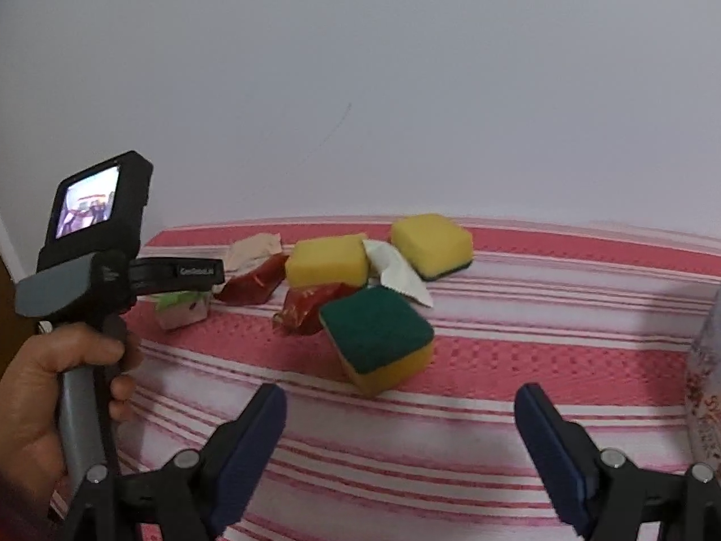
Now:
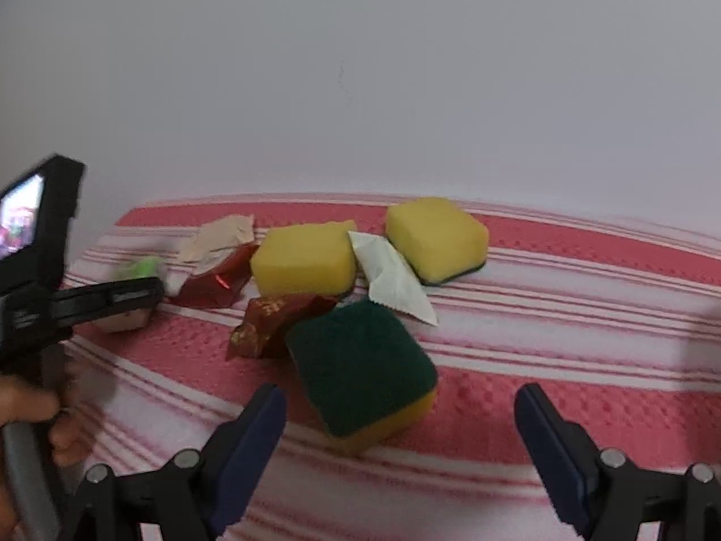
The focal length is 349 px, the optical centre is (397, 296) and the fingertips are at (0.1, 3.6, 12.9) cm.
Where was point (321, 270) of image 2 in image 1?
[343, 267]
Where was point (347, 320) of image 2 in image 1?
[365, 300]
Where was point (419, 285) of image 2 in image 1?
[419, 279]
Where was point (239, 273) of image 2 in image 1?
[272, 276]
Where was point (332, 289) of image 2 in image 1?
[352, 281]
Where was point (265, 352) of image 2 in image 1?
[304, 325]
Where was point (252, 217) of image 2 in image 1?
[278, 235]
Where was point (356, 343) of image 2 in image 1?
[373, 313]
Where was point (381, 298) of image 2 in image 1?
[390, 284]
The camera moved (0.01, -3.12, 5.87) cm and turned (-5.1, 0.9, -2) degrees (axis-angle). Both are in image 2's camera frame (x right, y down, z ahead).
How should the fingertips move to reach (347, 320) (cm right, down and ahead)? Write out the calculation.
In image 1: (365, 300)
Lens distortion: small
Corrected for the turn = (365, 300) rotated by (5.1, -0.9, 2) degrees = (360, 268)
Shift in y = 268 - 320 = -52 px
Pixels from centre = 268 - 296 = -28 px
Depth = (focal length * move down - pixels from centre * move ahead) / shift = (349 * (-3.12) - (-28) * 5.87) / (-52) = (-1088.88 - (-164.36)) / (-52) = -924.52 / (-52) = 17.8 cm
Right of the camera = (x - centre x) * depth / focal length = (347 - 397) * 17.8 / 349 = -2.6 cm
Down from the camera = (y - centre y) * depth / focal length = (320 - 296) * 17.8 / 349 = 1.2 cm
Offset = (right, down, depth) - fingertips = (-2.6, 1.2, 17.8) - (0.1, 3.6, 12.9) = (-2.7, -2.4, 4.9) cm
Between the fingers? no
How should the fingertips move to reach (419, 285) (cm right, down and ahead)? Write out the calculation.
In image 1: (419, 279)
Lens distortion: small
Corrected for the turn = (419, 279) rotated by (5.1, -0.9, 2) degrees = (415, 248)
Shift in y = 248 - 285 = -37 px
Pixels from centre = 248 - 296 = -48 px
Depth = (focal length * move down - pixels from centre * move ahead) / shift = (349 * (-3.12) - (-48) * 5.87) / (-37) = (-1088.88 - (-281.76)) / (-37) = -807.12 / (-37) = 21.8 cm
Right of the camera = (x - centre x) * depth / focal length = (419 - 397) * 21.8 / 349 = 1.4 cm
Down from the camera = (y - centre y) * depth / focal length = (285 - 296) * 21.8 / 349 = -0.7 cm
Offset = (right, down, depth) - fingertips = (1.4, -0.7, 21.8) - (0.1, 3.6, 12.9) = (1.3, -4.3, 8.9) cm
Between the fingers? no
